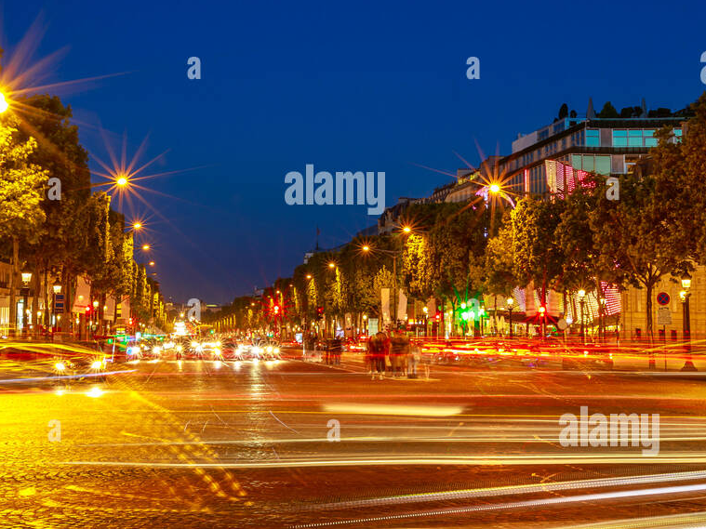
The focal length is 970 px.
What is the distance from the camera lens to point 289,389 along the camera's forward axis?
1119 inches

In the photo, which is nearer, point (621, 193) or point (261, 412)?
point (261, 412)

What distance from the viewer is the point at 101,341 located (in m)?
65.0

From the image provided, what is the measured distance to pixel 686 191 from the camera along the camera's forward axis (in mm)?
47660

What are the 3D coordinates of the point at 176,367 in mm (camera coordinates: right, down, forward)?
(-8422, 4912, 46345)

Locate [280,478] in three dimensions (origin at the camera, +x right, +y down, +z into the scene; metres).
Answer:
(-0.83, 2.43, 11.14)

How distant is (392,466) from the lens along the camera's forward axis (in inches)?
475

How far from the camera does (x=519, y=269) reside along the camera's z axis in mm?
68965

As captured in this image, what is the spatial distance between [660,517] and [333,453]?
554 centimetres

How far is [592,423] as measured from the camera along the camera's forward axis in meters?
17.8

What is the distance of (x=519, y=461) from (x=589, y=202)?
5267cm

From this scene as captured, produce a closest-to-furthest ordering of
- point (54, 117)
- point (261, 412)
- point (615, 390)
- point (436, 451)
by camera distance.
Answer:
point (436, 451) < point (261, 412) < point (615, 390) < point (54, 117)

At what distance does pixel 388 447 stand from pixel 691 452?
13.7 ft

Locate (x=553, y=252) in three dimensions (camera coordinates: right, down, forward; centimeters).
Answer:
(1417, -87, 6891)

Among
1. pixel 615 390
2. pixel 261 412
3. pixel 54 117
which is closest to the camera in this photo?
pixel 261 412

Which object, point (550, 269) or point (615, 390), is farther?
point (550, 269)

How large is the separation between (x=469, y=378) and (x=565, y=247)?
31984 mm

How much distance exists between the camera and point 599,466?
479 inches

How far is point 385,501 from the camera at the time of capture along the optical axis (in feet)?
31.3

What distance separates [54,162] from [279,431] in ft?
150

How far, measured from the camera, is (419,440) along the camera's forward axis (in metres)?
14.9

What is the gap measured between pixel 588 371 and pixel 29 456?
30.7 m

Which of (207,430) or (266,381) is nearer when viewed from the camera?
(207,430)
